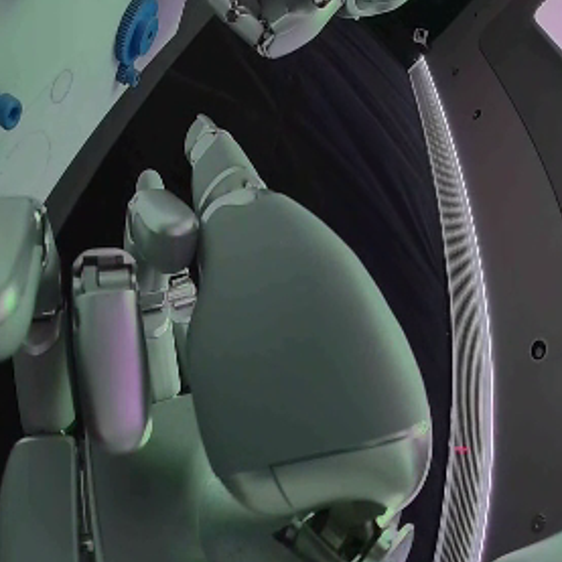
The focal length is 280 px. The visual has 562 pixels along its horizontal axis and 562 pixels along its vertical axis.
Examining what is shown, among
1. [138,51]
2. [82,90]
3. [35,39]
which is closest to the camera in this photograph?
[35,39]

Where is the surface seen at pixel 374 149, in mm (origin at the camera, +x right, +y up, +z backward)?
(509, 534, -1345)

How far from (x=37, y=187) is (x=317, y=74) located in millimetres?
1256

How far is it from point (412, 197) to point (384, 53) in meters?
1.463

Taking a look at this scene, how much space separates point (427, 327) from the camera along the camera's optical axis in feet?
4.387

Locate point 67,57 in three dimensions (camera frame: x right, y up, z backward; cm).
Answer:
(-13.8, 11.7, -11.7)

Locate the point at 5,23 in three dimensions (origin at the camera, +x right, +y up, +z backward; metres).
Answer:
(-0.119, 0.089, -0.055)

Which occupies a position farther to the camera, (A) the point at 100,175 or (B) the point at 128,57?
(A) the point at 100,175

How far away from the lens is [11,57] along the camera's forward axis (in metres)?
0.069

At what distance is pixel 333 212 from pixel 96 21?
0.882 m

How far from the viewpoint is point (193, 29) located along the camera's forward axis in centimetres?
43.6

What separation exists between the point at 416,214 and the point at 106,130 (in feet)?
5.459

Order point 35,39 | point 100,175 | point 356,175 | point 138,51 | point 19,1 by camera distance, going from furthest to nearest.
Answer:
point 356,175
point 100,175
point 138,51
point 35,39
point 19,1

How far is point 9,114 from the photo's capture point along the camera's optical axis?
7.0 cm

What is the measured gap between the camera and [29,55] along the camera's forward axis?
81mm

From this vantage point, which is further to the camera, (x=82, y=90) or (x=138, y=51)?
(x=138, y=51)

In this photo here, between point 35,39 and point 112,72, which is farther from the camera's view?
point 112,72

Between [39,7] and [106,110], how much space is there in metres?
0.175

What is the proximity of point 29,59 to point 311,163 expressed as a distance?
2.929 feet

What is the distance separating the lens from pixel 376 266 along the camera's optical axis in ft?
3.551

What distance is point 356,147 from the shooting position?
1.200 m

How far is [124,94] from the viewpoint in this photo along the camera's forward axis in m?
0.291

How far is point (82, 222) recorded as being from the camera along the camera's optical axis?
284 millimetres
